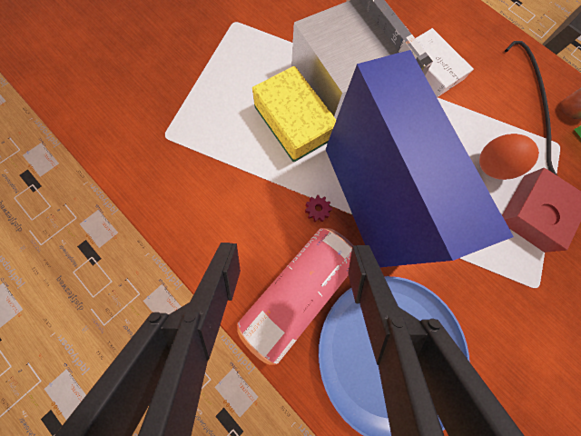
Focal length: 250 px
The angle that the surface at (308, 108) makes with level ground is 0 deg.
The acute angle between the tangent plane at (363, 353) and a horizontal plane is 0 deg.
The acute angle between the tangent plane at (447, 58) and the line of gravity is 90 deg.
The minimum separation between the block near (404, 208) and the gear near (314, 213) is 0.9 inches.
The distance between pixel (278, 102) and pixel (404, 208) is 7.5 inches.
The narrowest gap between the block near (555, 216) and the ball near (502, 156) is 0.6 inches.
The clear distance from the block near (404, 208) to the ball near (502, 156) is 4.8 inches.
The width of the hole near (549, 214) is 1.0 inches.
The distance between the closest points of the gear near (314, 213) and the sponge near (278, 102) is 2.0 inches.
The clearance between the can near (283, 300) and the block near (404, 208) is 0.9 inches.
